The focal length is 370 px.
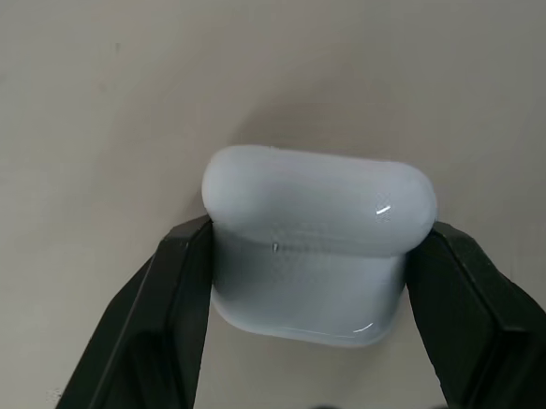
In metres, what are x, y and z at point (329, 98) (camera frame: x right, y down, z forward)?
(0.013, -0.025, 0.087)

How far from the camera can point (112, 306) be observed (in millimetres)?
65

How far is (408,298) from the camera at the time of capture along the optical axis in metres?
0.09

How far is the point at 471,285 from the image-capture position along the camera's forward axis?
6.6cm

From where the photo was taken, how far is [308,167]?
0.08m

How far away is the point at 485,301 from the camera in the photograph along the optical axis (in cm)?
6.3

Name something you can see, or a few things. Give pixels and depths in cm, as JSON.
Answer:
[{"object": "white case", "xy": [318, 255], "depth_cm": 8.5}]

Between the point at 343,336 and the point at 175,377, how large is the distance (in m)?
0.04

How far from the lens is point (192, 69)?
91mm

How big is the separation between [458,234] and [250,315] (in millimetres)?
51

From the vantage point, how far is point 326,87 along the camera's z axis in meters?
0.09

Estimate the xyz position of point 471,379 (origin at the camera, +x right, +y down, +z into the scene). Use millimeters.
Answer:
(35, 31, 65)

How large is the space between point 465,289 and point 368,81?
0.05 m

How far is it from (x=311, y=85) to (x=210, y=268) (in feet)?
0.16

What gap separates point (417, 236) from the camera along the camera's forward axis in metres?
0.08
